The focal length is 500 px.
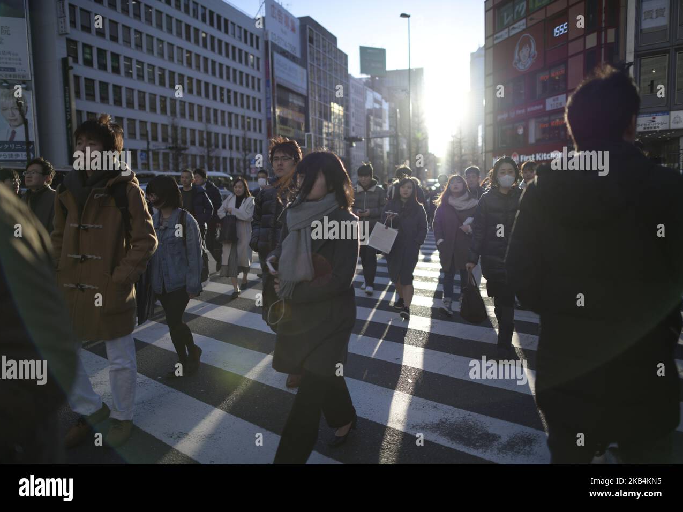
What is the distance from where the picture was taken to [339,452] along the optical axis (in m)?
3.43

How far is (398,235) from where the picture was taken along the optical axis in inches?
287

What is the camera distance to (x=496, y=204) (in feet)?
18.1

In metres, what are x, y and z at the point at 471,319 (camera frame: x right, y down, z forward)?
(1.45, 0.71, 5.61)

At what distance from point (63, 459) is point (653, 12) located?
34.0 meters

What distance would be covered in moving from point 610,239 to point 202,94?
70.9 m

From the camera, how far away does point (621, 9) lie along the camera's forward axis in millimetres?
28872

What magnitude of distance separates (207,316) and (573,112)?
6.28 metres

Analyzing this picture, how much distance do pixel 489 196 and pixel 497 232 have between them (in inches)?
16.2

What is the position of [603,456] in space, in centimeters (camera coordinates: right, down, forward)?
(169, 129, 324)

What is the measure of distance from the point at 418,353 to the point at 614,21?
3174 centimetres

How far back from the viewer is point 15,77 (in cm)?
4055

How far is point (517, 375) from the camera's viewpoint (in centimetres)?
481

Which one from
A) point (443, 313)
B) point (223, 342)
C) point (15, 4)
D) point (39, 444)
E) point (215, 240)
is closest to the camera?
point (39, 444)

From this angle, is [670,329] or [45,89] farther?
[45,89]

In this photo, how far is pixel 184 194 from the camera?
29.3 ft

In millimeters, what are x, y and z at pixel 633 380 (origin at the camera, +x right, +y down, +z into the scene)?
(1071, 456, 1844)

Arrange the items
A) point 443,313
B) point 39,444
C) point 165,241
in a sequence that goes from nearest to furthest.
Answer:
point 39,444, point 165,241, point 443,313

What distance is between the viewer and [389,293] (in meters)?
8.89

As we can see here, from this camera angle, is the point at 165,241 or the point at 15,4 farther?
the point at 15,4

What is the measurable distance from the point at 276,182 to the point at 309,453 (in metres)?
2.87

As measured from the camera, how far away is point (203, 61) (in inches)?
2626
